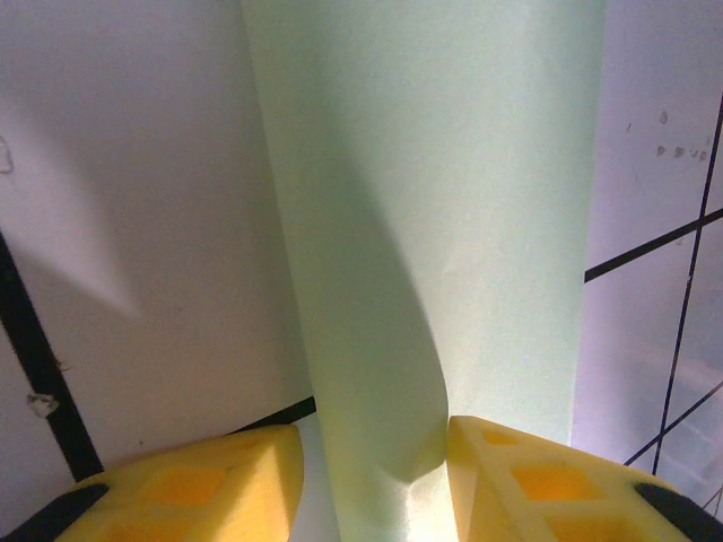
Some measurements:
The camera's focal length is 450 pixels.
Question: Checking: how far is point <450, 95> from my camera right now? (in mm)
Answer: ~87 mm

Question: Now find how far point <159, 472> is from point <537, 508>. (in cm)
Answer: ~5.5 cm

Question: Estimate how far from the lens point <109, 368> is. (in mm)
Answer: ~68 mm

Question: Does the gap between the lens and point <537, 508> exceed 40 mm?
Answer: yes

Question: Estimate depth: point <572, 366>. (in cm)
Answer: ~14.2 cm

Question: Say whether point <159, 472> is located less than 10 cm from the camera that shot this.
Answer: yes

